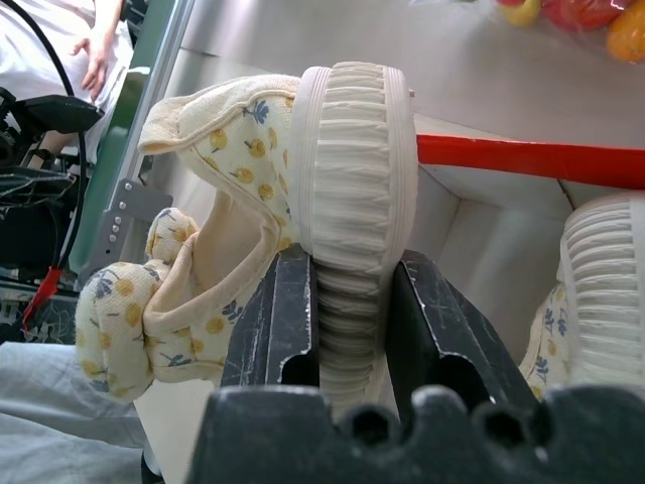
Which of the surface at 200,80 or the surface at 327,107 is the shorter distance from the camera?
A: the surface at 327,107
B: the surface at 200,80
A: the surface at 327,107
Work out how much farther the surface at 602,25 lies from the camera than the surface at 92,295 does.
A: 5.9 cm
B: 2.8 cm
C: 12.6 cm
D: 1.3 cm
A: 5.9 cm
For the surface at 272,407 and the surface at 413,291, whose distance to the camera is larger?
A: the surface at 413,291
B: the surface at 272,407
A: the surface at 413,291
please estimate depth for the surface at 382,347
A: 24.6 cm
B: 8.6 cm
C: 14.5 cm
D: 5.1 cm
B: 8.6 cm
